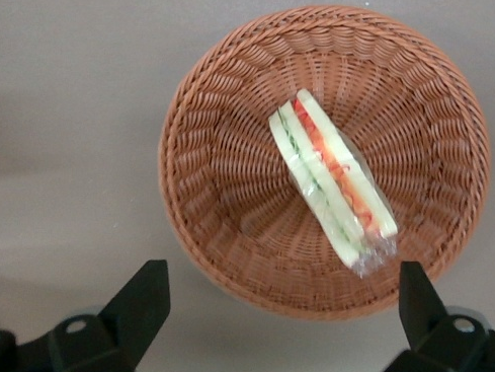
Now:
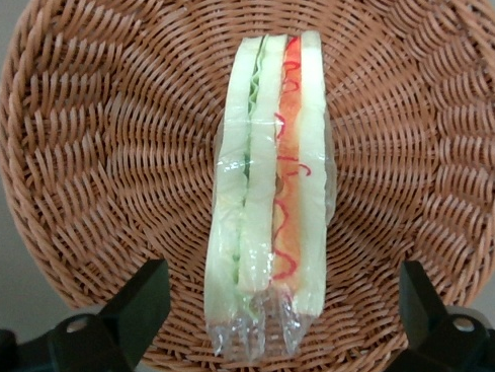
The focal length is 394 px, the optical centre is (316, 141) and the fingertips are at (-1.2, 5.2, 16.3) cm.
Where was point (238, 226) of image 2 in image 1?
[333, 215]
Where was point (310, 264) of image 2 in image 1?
[377, 212]
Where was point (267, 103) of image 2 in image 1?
[306, 146]
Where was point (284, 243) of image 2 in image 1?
[359, 209]
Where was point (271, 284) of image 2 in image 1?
[364, 231]
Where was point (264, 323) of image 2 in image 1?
[374, 250]
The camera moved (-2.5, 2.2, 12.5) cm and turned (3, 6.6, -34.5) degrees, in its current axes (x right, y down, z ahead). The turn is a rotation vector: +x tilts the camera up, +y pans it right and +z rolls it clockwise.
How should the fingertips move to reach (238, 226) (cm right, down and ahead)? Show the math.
In image 1: (333, 215)
Lens distortion: small
Corrected for the turn = (333, 215) rotated by (-3, -6.6, 34.5) degrees = (238, 219)
Parallax in y = 219 − 226 = -7 px, too small to triangulate
Depth ≈ 16.1 cm
Right of the camera = (x − centre x) × depth ÷ focal length = (238 − 316) × 16.1 ÷ 394 = -3.2 cm
Down from the camera = (y − centre y) × depth ÷ focal length = (226 − 141) × 16.1 ÷ 394 = 3.5 cm
From the fingertips = (right, down, depth) − fingertips = (-3.2, 3.5, 16.1) − (-1.2, 5.2, 16.3) = (-2.0, -1.7, -0.2) cm
If I closed now, would that point be between the fingertips? maybe
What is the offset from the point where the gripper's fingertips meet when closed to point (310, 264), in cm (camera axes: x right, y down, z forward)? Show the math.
In image 1: (377, 212)
Lens distortion: small
Corrected for the turn = (377, 212) rotated by (-3, -6.6, 34.5) degrees = (277, 241)
Parallax in x = 277 − 310 = -33 px
Pixels from centre = 277 − 316 = -39 px
Depth = (focal length × move right − pixels from centre × move ahead) ÷ parallax = (394 × (-2.5) − (-39) × 12.5) ÷ (-33) = (-985 − (-487.5)) ÷ (-33) = -497.5 ÷ (-33) = 15.1 cm
Right of the camera = (x − centre x) × depth ÷ focal length = (310 − 316) × 15.1 ÷ 394 = -0.2 cm
Down from the camera = (y − centre y) × depth ÷ focal length = (264 − 141) × 15.1 ÷ 394 = 4.7 cm
From the fingertips = (right, down, depth) − fingertips = (-0.2, 4.7, 15.1) − (-1.2, 5.2, 16.3) = (1.0, -0.5, -1.2) cm
If I closed now, would that point be between the fingertips? yes
